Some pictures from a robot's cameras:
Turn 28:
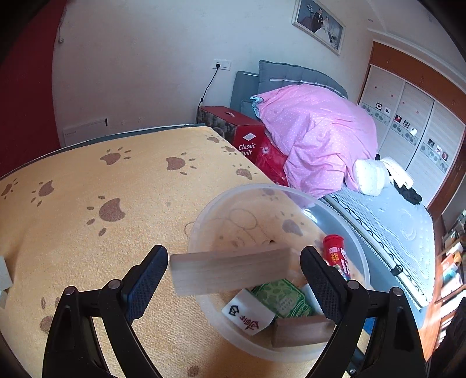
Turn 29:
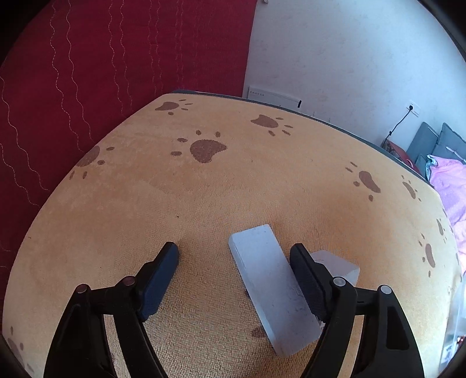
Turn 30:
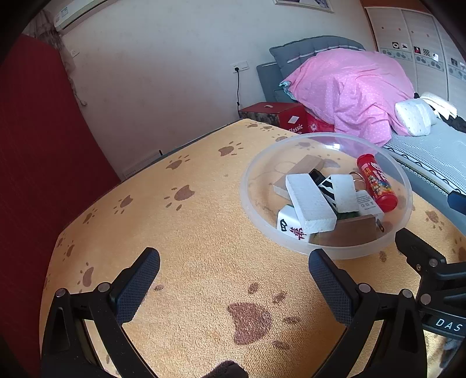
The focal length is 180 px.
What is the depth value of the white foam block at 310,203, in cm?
15.5 centimeters
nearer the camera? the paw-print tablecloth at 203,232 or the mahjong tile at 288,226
the mahjong tile
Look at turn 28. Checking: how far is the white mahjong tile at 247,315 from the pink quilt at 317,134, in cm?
106.0 centimeters
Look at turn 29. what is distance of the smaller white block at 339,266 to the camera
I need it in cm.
9.9 centimeters
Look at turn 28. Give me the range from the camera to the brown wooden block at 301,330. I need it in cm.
11.5 centimeters
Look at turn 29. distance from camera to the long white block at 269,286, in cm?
9.8 centimeters
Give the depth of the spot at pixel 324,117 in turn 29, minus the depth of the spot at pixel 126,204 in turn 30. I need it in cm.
81.3 centimeters
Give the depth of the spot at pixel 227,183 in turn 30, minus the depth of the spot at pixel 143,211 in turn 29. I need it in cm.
15.6 centimeters
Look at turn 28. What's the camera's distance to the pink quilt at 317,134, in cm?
93.7 centimeters
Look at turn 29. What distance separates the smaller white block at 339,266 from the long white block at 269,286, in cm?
5.0 centimeters
